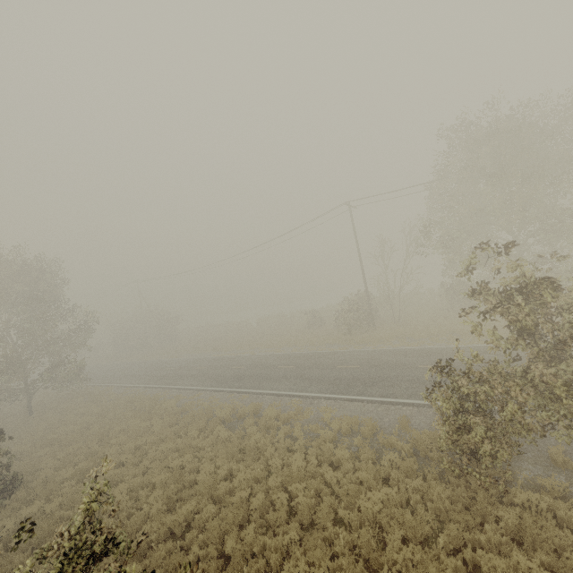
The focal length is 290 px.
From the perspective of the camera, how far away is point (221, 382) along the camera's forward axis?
21203mm

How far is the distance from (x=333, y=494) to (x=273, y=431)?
4.40 m

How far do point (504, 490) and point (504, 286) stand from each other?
5162 mm

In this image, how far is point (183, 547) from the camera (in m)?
8.15

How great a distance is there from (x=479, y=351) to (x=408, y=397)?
6.25m

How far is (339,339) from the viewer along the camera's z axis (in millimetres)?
26359

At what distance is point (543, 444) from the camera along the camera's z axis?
8648mm

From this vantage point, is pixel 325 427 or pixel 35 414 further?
pixel 35 414

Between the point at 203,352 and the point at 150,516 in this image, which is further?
the point at 203,352

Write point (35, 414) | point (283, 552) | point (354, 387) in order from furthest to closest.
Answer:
point (35, 414) > point (354, 387) > point (283, 552)

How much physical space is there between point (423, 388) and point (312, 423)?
538 centimetres

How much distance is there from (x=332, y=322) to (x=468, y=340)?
54.2 ft

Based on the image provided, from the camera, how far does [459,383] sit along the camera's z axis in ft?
23.9

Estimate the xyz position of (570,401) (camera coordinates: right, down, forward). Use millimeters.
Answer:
(6376, 2580, 6426)

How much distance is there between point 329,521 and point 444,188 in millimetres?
22962

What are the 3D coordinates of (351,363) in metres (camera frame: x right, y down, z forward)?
(4.20, 5.01, 18.53)

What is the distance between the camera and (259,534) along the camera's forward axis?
316 inches

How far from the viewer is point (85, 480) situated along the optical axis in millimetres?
12633

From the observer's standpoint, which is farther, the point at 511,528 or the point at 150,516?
the point at 150,516

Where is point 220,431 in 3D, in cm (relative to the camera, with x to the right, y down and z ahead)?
(-306, 676, 1330)

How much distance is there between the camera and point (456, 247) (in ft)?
73.7

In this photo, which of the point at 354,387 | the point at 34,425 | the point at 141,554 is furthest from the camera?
the point at 34,425
